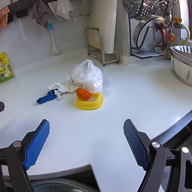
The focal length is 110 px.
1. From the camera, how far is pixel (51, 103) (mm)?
316 millimetres.
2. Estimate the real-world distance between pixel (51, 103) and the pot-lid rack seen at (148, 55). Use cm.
42.4 centimetres.
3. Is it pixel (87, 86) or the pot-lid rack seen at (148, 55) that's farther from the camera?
The pot-lid rack seen at (148, 55).
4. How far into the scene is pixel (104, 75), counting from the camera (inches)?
16.4 inches.
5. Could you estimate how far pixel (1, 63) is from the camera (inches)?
18.6 inches.
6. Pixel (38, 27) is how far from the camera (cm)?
46.5 centimetres.
